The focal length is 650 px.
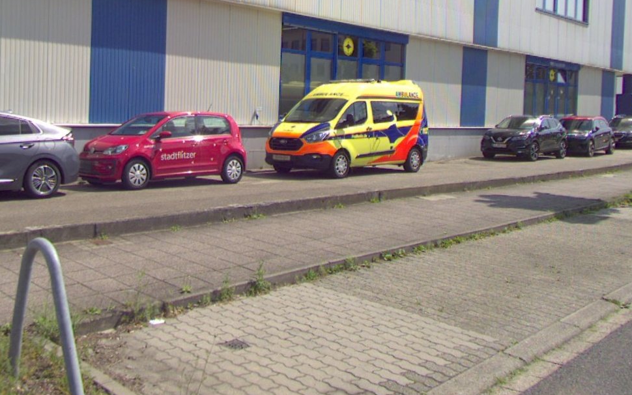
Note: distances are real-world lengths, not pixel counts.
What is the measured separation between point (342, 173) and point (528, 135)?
11504 millimetres

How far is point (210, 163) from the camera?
12945 millimetres

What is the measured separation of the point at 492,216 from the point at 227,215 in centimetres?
389

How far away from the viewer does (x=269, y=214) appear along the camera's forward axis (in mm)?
8411

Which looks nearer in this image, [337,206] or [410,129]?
[337,206]

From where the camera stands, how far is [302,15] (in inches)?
697

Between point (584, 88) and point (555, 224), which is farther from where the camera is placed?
point (584, 88)

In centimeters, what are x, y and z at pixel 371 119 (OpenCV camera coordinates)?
(135, -187, 1650)

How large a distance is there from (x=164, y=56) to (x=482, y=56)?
1536cm

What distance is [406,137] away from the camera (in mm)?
17716

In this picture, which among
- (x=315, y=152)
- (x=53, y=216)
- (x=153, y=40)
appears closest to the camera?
(x=53, y=216)

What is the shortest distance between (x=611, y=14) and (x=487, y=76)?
42.5 feet

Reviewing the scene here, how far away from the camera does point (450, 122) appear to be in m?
24.6

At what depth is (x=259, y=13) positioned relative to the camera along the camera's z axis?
54.2 feet

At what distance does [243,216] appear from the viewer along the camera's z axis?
806 cm

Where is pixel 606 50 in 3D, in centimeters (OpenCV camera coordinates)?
(1433, -721, 3498)

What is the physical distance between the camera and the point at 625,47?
1467 inches

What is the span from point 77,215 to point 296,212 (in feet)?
9.79

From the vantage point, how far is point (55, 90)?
12.3 m

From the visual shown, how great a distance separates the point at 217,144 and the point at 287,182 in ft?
5.93

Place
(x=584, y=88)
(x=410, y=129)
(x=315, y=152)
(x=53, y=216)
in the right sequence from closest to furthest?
(x=53, y=216) → (x=315, y=152) → (x=410, y=129) → (x=584, y=88)

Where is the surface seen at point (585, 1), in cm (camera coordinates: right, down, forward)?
(1298, -930, 3361)

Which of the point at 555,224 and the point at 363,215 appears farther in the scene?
the point at 555,224
